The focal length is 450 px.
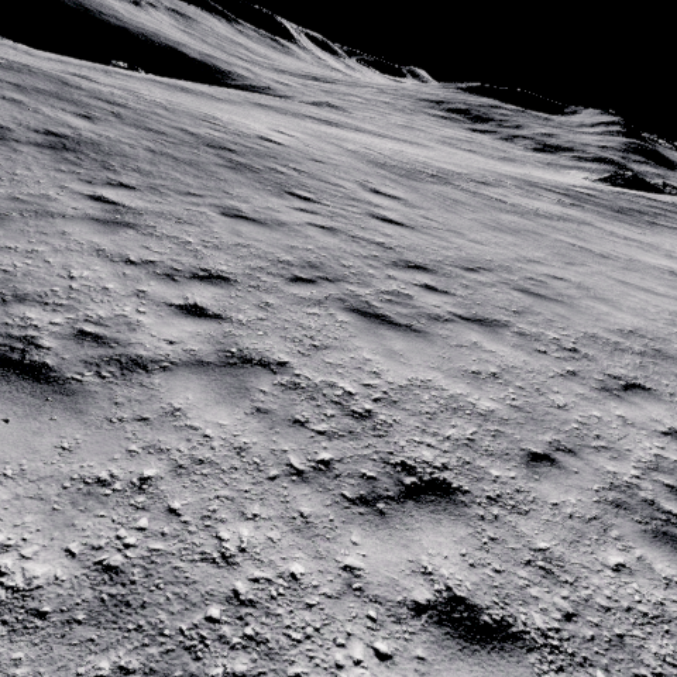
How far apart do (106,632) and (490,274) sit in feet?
29.0

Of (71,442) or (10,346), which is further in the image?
(10,346)

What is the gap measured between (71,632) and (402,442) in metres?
2.72

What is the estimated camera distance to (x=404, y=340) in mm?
5770

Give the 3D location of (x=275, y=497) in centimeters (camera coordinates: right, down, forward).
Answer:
(-45, 114, 312)

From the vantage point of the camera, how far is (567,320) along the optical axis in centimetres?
777

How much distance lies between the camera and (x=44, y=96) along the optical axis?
1337 cm

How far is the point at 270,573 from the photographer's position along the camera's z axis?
102 inches

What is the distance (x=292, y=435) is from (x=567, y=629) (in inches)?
92.2

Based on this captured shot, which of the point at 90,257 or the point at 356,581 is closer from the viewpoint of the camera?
the point at 356,581

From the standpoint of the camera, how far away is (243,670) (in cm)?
210

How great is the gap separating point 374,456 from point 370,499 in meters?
0.49

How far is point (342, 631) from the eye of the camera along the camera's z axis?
2.38 meters

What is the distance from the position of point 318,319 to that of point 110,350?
96.7 inches

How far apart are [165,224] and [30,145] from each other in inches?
170

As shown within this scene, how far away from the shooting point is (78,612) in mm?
2173

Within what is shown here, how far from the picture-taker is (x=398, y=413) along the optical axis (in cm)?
433

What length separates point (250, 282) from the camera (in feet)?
20.8

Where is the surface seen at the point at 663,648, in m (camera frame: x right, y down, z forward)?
(2.07, 1.97, 2.71)

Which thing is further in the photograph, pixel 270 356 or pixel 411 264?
pixel 411 264

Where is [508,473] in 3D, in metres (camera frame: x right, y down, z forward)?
(1.50, 1.20, 3.90)

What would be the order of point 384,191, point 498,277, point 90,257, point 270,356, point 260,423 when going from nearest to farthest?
point 260,423
point 270,356
point 90,257
point 498,277
point 384,191

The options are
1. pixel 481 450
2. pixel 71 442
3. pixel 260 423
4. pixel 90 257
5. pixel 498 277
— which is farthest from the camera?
pixel 498 277
